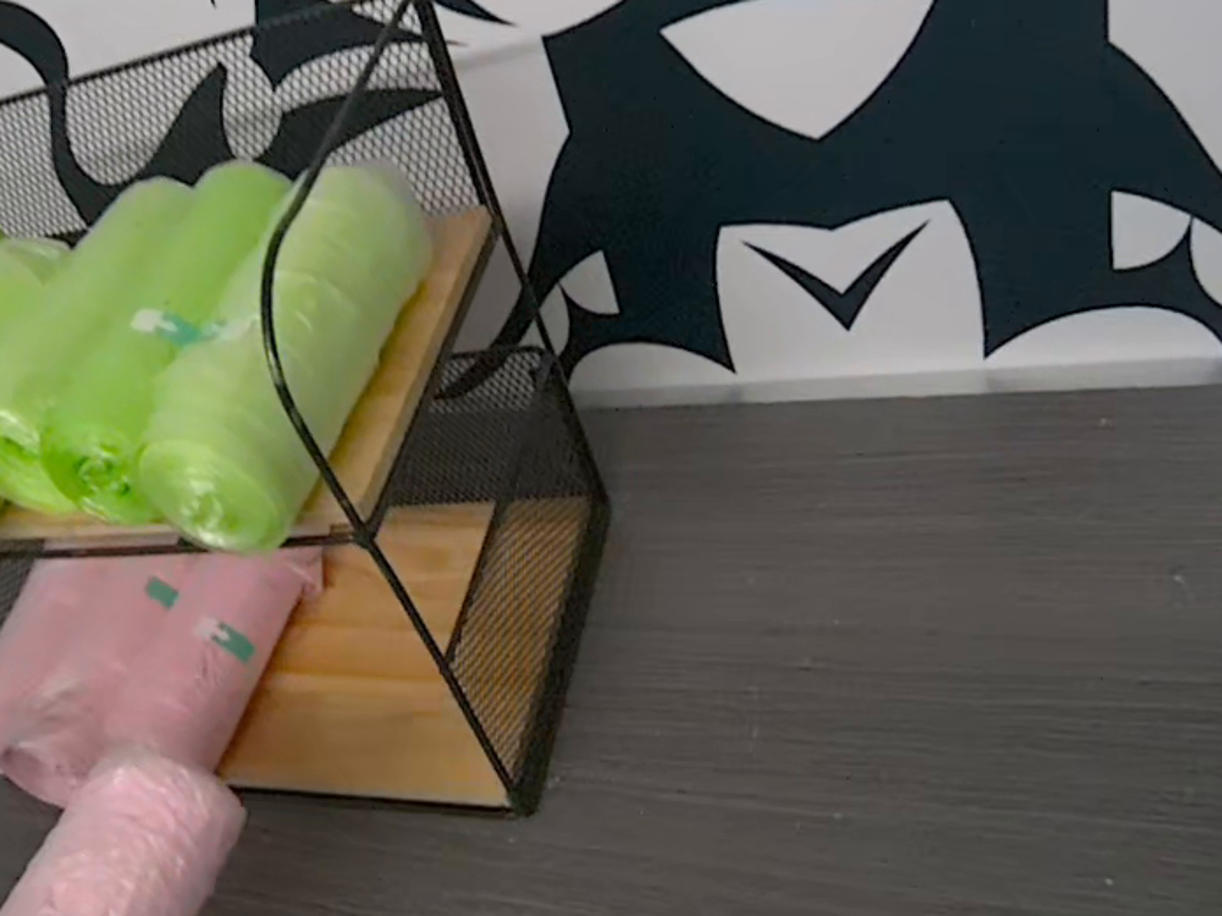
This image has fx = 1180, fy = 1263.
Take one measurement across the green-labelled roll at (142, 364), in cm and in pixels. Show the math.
Actual size ≈ 13.6 cm
Edge pixels: (85, 508), (223, 163)
Apparent size = √((223 - 85)² + (508 - 163)²) = 372 px
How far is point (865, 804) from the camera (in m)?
0.43
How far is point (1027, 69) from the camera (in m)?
0.48
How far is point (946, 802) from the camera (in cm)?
41.6
